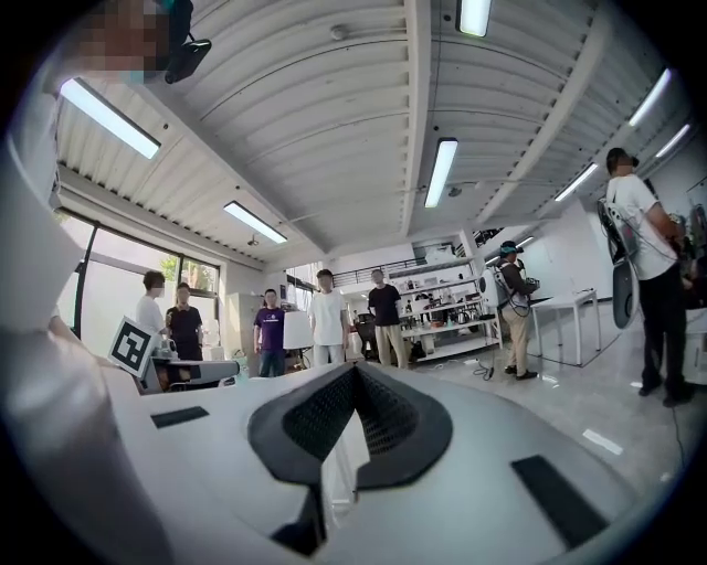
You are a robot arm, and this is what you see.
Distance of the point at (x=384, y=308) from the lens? It's roughly 8.5 ft from the lens.
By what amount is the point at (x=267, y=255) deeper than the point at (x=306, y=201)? 5.5 ft more distance.
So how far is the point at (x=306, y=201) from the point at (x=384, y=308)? About 6.8 ft.
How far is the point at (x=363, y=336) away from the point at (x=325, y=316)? approx 4.2 ft
